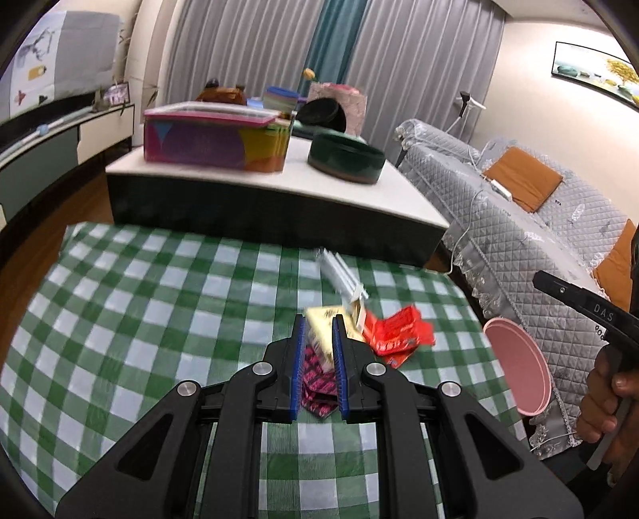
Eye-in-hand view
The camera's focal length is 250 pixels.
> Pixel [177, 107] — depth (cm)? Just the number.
32.2
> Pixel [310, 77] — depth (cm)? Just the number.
68.6
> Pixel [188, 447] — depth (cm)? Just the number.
4.1
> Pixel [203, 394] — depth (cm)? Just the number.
6.1
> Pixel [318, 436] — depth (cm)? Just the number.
18.4
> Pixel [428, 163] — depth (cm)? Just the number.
130.1
